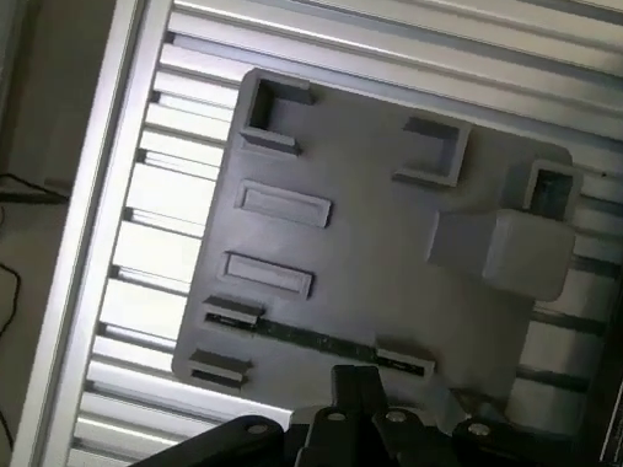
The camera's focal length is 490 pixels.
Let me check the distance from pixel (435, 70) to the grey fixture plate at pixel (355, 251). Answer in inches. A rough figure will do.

5

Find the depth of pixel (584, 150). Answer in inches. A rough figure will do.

12

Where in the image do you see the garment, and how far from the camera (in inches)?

not in frame

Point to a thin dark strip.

(295, 338)

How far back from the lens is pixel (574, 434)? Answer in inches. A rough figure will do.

12

